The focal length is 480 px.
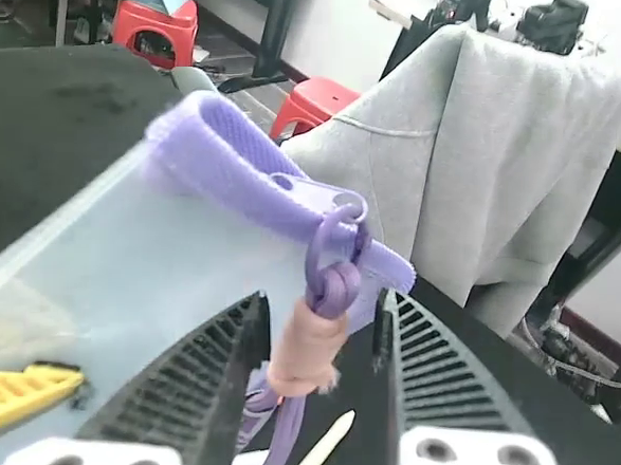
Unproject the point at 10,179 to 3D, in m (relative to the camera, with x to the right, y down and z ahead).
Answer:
(-0.280, -0.050, 0.446)

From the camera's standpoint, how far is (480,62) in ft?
1.66

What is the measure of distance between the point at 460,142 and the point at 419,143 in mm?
47

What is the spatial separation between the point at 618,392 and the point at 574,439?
1.10 meters

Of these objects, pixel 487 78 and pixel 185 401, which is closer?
pixel 185 401

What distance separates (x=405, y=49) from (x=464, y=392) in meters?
1.58

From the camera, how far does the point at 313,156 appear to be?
579 mm

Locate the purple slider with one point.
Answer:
(338, 203)

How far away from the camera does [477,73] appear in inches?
20.10

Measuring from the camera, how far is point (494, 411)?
84 mm

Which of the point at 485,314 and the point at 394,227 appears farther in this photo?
the point at 485,314

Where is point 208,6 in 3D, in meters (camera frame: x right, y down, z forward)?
(-0.558, -1.241, 2.613)

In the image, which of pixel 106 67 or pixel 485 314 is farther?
pixel 485 314

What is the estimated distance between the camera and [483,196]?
569 millimetres

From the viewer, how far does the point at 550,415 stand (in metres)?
0.45

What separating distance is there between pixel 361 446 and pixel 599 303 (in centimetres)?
165.6

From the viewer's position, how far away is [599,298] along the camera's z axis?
5.604 ft

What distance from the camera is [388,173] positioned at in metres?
0.55
